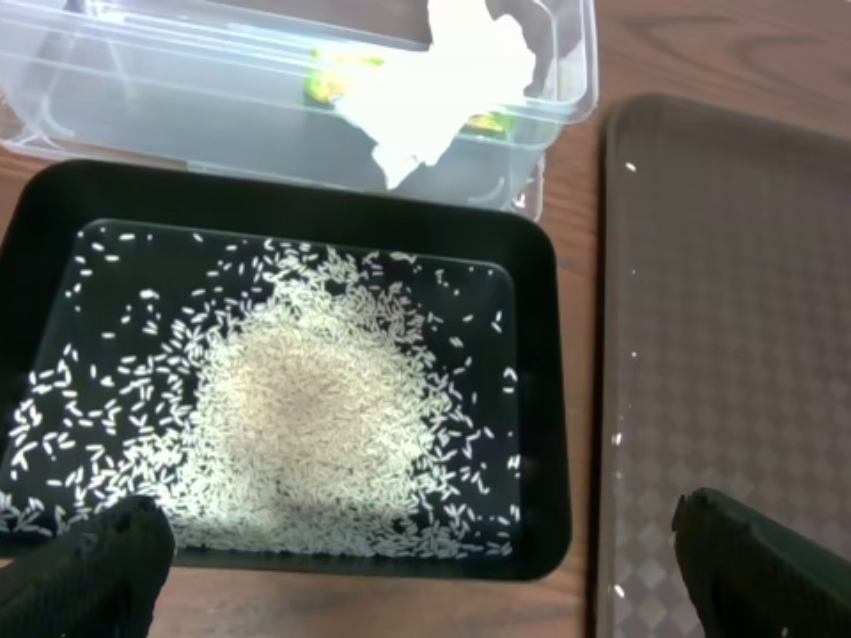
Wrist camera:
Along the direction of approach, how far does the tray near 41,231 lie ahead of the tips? 20.6 cm
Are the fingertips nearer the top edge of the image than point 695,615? yes
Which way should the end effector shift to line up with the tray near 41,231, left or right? left
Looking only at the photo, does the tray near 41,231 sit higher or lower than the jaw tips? higher
